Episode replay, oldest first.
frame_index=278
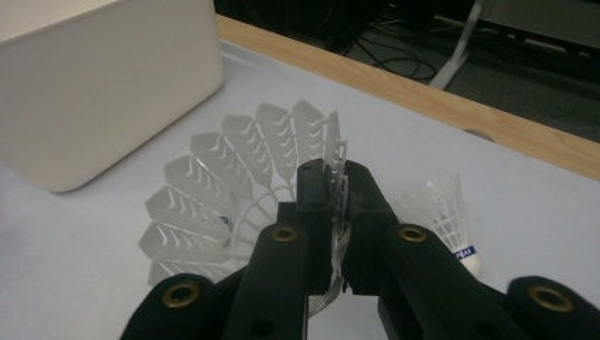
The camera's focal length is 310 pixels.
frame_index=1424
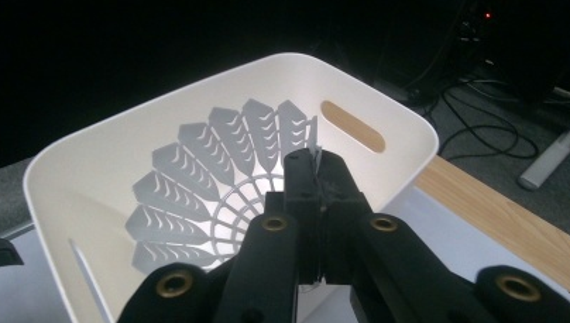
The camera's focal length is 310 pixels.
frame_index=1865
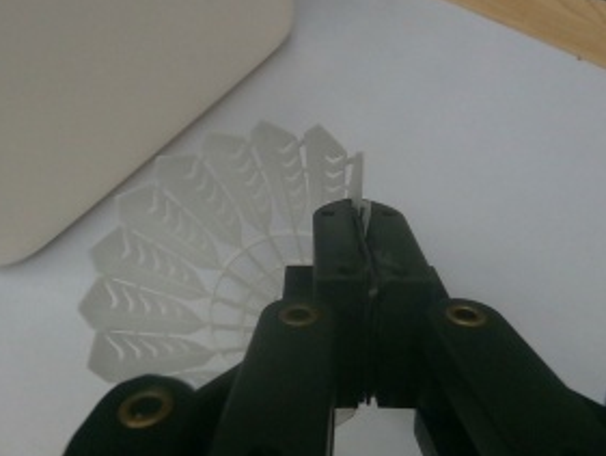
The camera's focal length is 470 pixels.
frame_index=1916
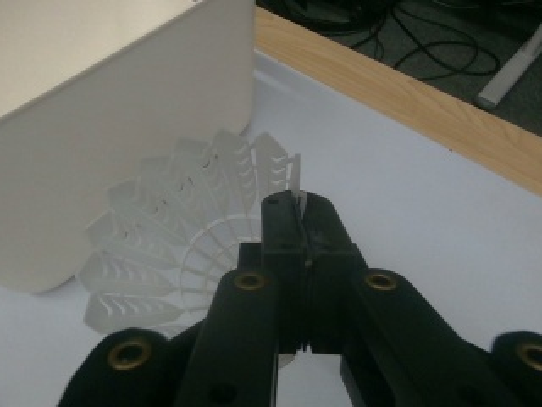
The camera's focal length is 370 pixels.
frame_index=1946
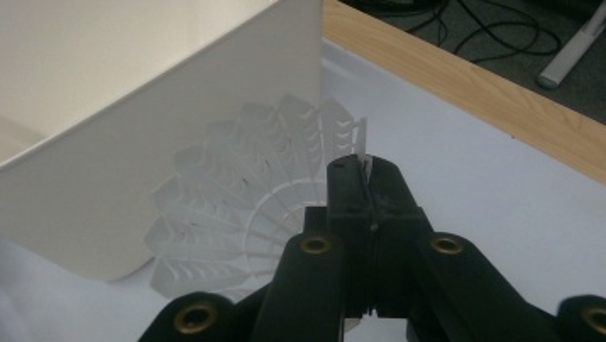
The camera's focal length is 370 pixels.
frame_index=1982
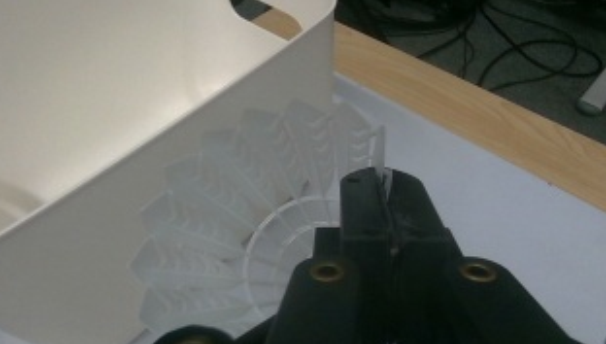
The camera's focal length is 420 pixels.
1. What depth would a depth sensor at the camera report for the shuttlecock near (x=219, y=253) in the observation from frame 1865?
It's 16.9 centimeters away.
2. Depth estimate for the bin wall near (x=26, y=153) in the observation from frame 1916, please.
It's 16.6 centimeters away.
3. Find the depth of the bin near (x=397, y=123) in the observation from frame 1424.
Approximately 26.6 centimeters.
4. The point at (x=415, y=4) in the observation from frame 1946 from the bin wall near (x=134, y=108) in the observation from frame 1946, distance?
About 163.8 centimeters apart.
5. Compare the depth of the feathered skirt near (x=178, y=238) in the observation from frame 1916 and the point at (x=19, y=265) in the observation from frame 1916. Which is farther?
It's the point at (x=19, y=265) in the observation from frame 1916.
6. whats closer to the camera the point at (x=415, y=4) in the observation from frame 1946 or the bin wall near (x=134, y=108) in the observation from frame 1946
Going with the bin wall near (x=134, y=108) in the observation from frame 1946.
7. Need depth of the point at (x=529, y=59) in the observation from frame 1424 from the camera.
The point at (x=529, y=59) in the observation from frame 1424 sits about 141.9 centimeters away.
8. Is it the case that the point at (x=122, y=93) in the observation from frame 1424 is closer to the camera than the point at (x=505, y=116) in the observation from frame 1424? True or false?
true
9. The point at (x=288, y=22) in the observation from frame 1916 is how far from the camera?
I'd say 48.4 centimeters.
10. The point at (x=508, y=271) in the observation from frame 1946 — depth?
Roughly 26.3 centimeters from the viewpoint.
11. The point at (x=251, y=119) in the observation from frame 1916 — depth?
Maybe 35.6 centimeters.
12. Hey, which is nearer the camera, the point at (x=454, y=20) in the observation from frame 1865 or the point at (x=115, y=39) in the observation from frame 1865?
I'd say the point at (x=115, y=39) in the observation from frame 1865.
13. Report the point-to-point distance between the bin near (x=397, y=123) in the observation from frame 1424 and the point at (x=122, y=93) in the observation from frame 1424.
Around 109.6 centimeters, point to point.
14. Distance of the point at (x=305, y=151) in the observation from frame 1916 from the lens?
33.5 centimeters, roughly.
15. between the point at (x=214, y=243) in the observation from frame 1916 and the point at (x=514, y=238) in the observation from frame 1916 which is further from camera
the point at (x=514, y=238) in the observation from frame 1916
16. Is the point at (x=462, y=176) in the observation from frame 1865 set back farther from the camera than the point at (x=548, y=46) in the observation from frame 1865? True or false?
false
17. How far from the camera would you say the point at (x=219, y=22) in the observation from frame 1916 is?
It's 22.1 centimeters away.
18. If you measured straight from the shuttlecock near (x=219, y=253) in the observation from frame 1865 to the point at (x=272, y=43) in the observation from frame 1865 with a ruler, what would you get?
17.1 centimeters or so.
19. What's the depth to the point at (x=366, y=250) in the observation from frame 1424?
The camera is 6.8 centimeters from the point at (x=366, y=250) in the observation from frame 1424.
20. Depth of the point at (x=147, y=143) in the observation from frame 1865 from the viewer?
Somewhere near 24.9 centimeters.
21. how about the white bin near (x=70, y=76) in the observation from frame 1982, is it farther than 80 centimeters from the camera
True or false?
false
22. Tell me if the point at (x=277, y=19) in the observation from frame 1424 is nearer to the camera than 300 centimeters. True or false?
true
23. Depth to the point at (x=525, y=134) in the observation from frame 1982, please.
It's 39.7 centimeters away.
